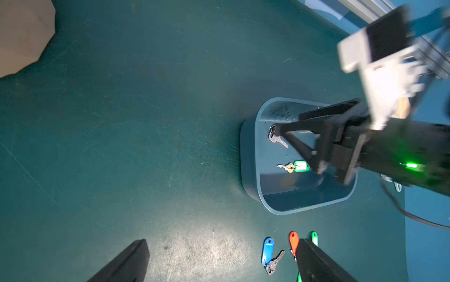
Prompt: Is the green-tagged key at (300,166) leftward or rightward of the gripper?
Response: right

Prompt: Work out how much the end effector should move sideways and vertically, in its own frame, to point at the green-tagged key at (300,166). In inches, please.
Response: 6.5 right and 3.7 down

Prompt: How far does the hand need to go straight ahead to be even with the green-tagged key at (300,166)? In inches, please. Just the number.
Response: 8.5

